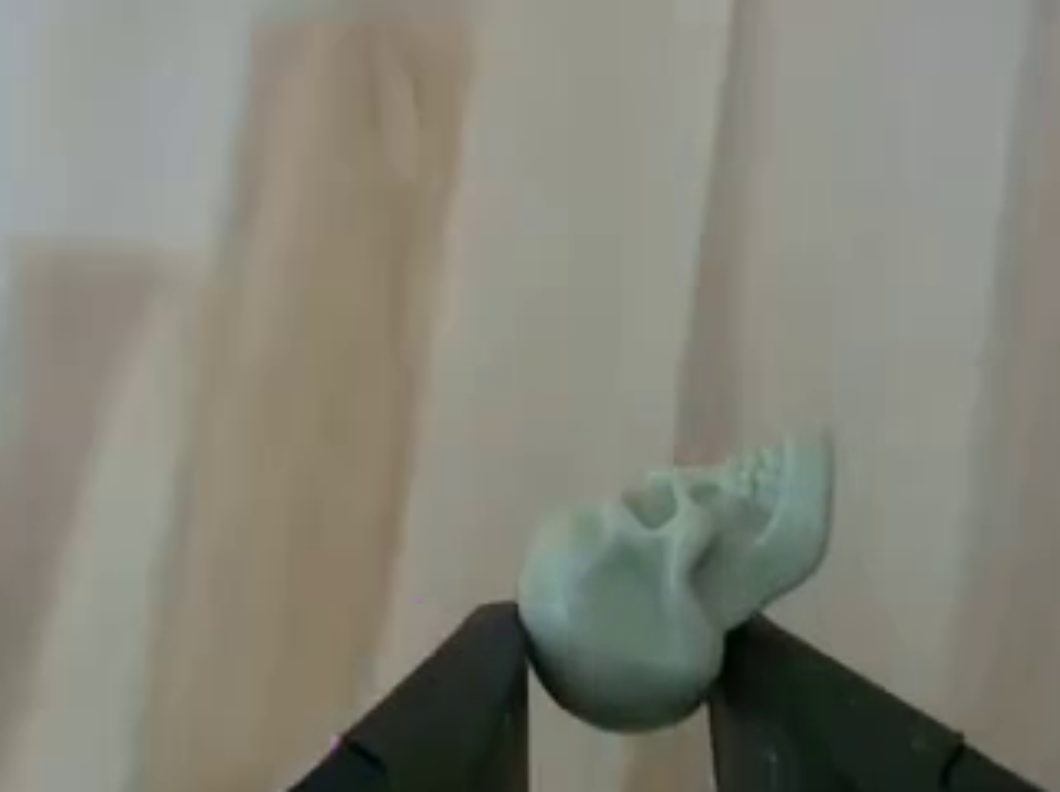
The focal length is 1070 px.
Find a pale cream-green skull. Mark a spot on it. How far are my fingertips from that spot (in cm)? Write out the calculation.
Where the fingertips would meet: at (623, 655), depth ≈ 11.0 cm
Pale cream-green skull: at (678, 565), depth ≈ 9.3 cm
Ahead = object depth - fingertip depth = 9.3 - 11.0 = -1.7 cm
Right of the fingertips ≈ 0.3 cm
Down from the fingertips ≈ -1.1 cm
Total distance = √(ahead² + right² + down²) = √((-1.7)² + 0.3² + (-1.1)²) = 2.0 cm
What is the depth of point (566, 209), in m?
0.18
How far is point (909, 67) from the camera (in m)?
0.17
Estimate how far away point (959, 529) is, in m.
0.17
